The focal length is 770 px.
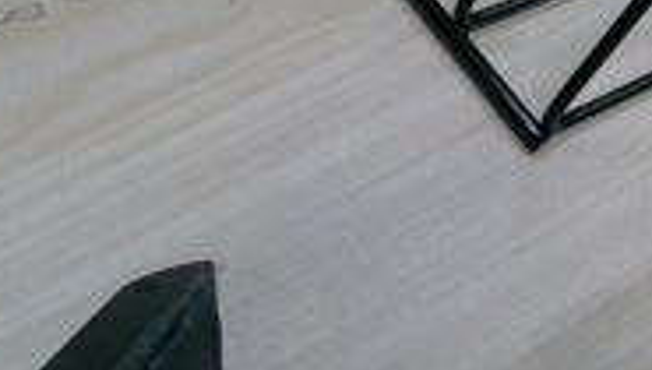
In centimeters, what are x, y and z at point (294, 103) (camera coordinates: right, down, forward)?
(-0.6, -1.7, 16.7)

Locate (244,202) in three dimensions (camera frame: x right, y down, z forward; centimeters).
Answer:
(-1.5, 0.4, 15.4)

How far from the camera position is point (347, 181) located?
0.515ft

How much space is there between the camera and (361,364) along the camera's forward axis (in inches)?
5.36

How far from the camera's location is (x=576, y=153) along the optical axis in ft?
0.530

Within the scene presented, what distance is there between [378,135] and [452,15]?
39 mm

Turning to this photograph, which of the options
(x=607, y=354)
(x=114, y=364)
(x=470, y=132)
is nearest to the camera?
(x=114, y=364)

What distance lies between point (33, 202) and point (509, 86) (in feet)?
0.328

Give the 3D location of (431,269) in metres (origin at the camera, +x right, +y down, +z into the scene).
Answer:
(0.021, 0.016, 0.146)

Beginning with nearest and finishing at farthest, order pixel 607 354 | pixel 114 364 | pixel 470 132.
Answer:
pixel 114 364 → pixel 607 354 → pixel 470 132

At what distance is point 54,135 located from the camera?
16.2 centimetres

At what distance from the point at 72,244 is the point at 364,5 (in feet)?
0.276

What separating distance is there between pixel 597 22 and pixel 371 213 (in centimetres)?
7.7

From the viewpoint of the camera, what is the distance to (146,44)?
17.4 centimetres

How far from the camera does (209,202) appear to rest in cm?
15.4

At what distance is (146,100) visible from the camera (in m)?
0.167

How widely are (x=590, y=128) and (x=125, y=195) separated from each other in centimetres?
9.9

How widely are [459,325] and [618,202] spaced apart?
0.045 meters

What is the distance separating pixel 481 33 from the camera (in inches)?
7.07

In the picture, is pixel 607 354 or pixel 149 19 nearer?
pixel 607 354

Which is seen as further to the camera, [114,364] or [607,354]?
[607,354]

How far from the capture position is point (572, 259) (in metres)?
0.148
